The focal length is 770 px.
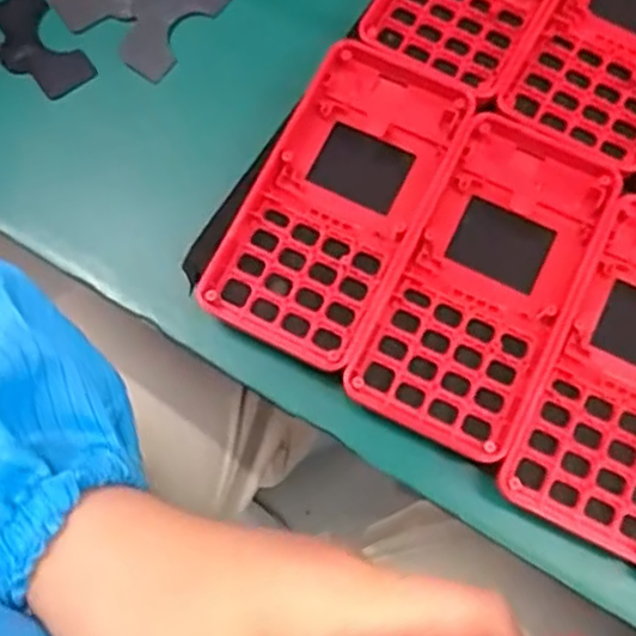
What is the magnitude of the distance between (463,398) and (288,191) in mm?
105

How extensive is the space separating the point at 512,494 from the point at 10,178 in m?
0.26

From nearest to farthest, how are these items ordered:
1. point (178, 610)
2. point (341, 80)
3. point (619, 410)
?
point (178, 610) → point (619, 410) → point (341, 80)

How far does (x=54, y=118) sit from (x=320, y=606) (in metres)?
0.25

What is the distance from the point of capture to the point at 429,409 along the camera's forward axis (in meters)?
0.28

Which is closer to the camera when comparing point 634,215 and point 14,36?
point 634,215

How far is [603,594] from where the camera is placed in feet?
0.94

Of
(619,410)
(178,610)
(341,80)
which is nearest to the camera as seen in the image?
(178,610)

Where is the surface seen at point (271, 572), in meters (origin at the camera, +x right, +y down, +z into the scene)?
(-0.012, 0.066, 0.203)

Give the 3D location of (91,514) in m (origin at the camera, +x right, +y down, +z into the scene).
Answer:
(-0.063, 0.055, 0.216)

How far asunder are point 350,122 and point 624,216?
11.3 centimetres

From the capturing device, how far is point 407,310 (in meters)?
0.29

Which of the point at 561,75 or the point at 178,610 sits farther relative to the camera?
the point at 561,75

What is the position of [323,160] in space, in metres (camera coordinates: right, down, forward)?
(0.002, -0.064, 0.312)

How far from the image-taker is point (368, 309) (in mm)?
288

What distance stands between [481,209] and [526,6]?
0.311ft

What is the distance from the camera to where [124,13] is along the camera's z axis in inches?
13.43

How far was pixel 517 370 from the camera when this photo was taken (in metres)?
0.28

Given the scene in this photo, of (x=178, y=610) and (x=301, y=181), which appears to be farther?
(x=301, y=181)

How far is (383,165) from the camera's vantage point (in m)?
0.32

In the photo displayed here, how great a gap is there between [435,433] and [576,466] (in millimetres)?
52

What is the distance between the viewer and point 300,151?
305 millimetres

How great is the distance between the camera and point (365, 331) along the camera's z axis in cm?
28.5
